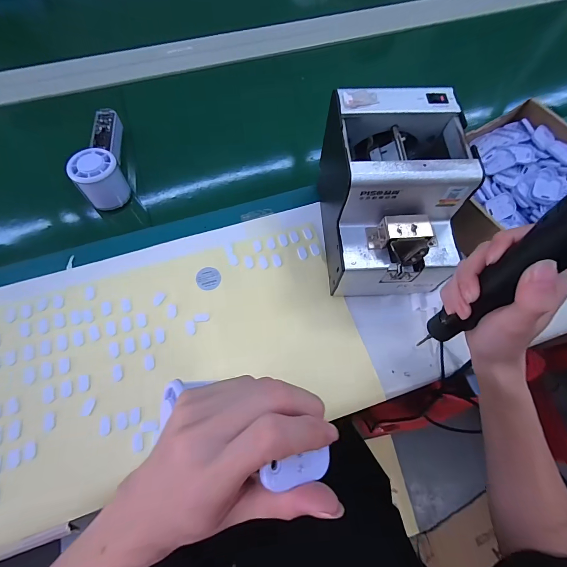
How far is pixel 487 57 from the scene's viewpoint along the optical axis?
160.6cm

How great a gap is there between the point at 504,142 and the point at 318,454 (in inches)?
18.39

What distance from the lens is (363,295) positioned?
39.0cm

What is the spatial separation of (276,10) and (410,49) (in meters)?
0.850

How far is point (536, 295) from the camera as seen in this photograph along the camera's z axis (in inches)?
8.04

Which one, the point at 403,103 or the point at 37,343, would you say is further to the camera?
the point at 37,343

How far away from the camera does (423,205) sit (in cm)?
32.6

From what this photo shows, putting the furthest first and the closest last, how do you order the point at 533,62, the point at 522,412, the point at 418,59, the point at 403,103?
the point at 418,59
the point at 533,62
the point at 403,103
the point at 522,412

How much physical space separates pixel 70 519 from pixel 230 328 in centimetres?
23.0

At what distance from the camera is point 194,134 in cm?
71.8

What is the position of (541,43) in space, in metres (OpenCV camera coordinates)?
(1.104, -1.026, 1.373)

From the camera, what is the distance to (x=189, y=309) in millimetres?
378

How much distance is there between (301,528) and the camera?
0.394 meters

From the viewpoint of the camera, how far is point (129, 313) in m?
0.374

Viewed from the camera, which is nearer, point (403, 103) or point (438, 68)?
point (403, 103)

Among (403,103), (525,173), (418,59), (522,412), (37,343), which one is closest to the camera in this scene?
(522,412)

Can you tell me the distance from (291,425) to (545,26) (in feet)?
6.466

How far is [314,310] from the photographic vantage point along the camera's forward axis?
1.286 ft

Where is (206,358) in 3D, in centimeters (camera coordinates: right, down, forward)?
(-8.6, 8.4, 35.9)

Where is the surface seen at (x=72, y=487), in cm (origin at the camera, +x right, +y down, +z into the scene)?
(-20.3, 19.6, 30.9)

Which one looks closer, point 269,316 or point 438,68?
point 269,316

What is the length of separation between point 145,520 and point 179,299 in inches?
9.26

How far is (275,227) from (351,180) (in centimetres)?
15.9
